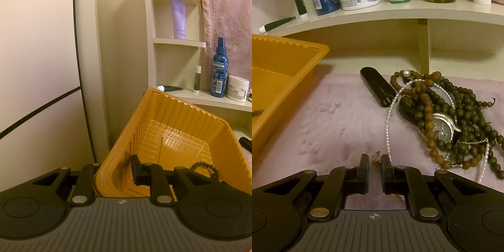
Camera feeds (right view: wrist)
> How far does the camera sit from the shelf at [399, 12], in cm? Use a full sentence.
From the lens, the shelf at [399, 12] is about 20.6 centimetres away.
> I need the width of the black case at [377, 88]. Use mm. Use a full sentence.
The width of the black case at [377, 88] is 25 millimetres.
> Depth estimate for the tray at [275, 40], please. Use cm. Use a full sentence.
The camera sees the tray at [275, 40] at a depth of 27.7 centimetres.
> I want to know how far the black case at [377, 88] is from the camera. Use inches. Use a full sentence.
Seen from the camera, the black case at [377, 88] lies at a depth of 9.1 inches.
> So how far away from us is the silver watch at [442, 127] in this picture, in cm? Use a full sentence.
The z-distance from the camera to the silver watch at [442, 127] is 16.2 centimetres.
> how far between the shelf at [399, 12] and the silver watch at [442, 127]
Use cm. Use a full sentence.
The distance from the shelf at [399, 12] to the silver watch at [442, 127] is 15.0 centimetres.
